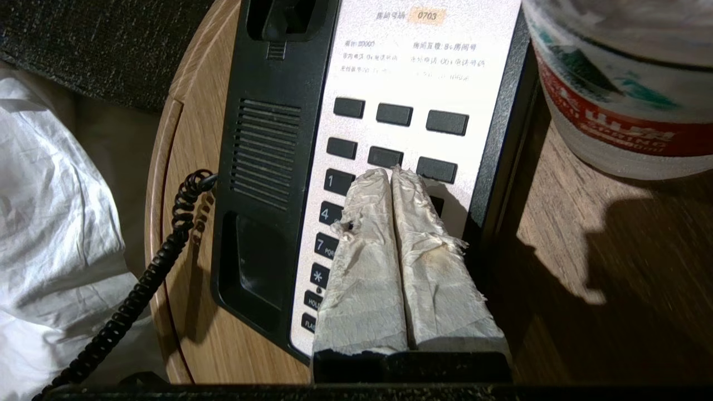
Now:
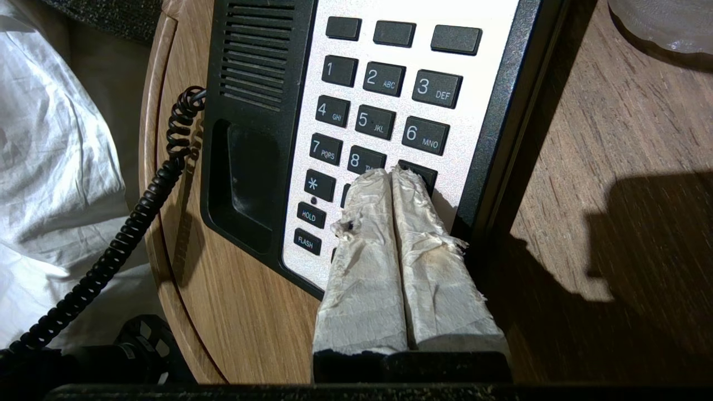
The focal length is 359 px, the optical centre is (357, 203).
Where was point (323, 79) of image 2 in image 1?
[325, 188]
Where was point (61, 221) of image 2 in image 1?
[60, 283]
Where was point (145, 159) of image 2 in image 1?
[151, 229]
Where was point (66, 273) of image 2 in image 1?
[62, 335]
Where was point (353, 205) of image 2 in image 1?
on the gripper
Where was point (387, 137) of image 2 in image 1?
hidden
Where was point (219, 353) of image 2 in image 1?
out of view
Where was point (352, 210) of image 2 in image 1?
on the gripper
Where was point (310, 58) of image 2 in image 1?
[313, 168]
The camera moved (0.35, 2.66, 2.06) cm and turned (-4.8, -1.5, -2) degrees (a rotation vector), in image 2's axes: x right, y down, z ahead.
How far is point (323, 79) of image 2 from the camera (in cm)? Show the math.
Match in image 1: (325, 188)
Lens distortion: small
Corrected for the turn = (325, 188) rotated by (4.8, 1.5, 2) degrees = (335, 157)
Shift in y = 157 - 79 = 78 px
Pixels from centre = 157 - 203 = -46 px
Depth = (focal length * move down - pixels from centre * move ahead) / shift = (359 * 2.66 - (-46) * 2.06) / 78 = (954.94 - (-94.76)) / 78 = 1049.7 / 78 = 13.5 cm
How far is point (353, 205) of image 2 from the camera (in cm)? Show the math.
Match in image 1: it moves with the camera, so can't triangulate
Estimated depth ~ 10.4 cm
